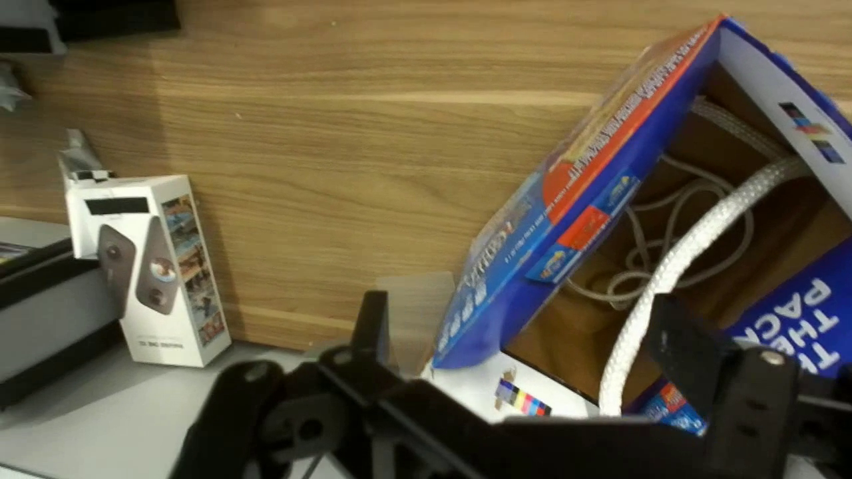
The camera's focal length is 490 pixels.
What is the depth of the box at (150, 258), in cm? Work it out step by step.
Actual size: about 12.2 cm
Opposite edges: (103, 271), (205, 245)
Size in the image = sqrt((205 - 103)^2 + (271 - 245)^2) = 105 px
Depth = focal length * actual size / size in the image = 490 * 12.2 / 105 = 56.9 cm
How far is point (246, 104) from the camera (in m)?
0.542
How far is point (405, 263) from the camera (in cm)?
56.1
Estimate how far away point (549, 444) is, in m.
0.088
